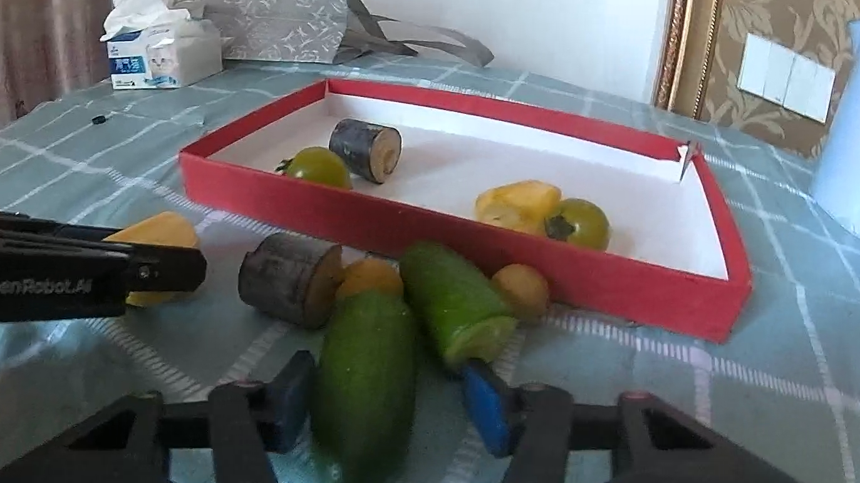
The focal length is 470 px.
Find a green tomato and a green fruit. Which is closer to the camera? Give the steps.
Green tomato: pixel (579, 223), depth ≈ 21.4 cm
Green fruit: pixel (467, 319), depth ≈ 15.4 cm
Depths: 15.4 < 21.4
Closer to the camera: green fruit
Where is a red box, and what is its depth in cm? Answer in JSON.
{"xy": [662, 288], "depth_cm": 18.0}
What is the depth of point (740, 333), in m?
0.190
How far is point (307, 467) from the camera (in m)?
0.126
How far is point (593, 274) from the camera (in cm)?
19.0
